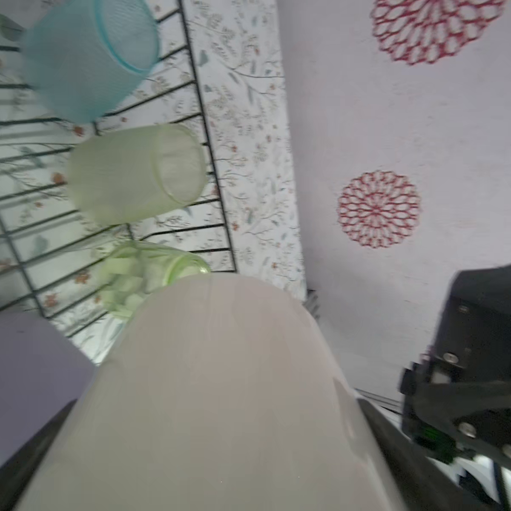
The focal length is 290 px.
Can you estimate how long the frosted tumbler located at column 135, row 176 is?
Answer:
12.4 centimetres
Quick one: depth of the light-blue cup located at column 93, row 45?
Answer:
19.1 centimetres
